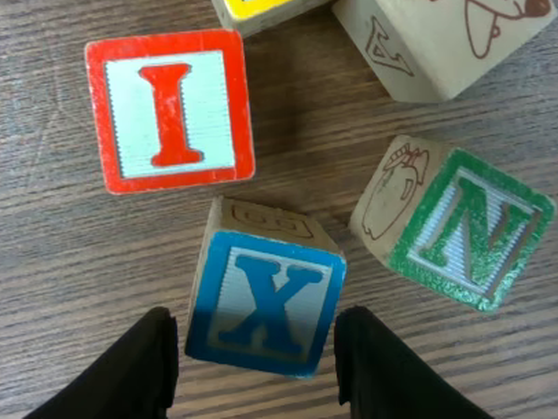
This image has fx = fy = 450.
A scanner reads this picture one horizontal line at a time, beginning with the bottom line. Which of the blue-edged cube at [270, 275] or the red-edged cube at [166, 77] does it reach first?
the blue-edged cube
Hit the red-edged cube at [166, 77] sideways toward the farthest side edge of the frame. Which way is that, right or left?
right
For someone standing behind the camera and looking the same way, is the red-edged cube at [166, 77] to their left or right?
left
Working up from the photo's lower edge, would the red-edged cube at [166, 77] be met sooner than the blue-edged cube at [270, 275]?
no
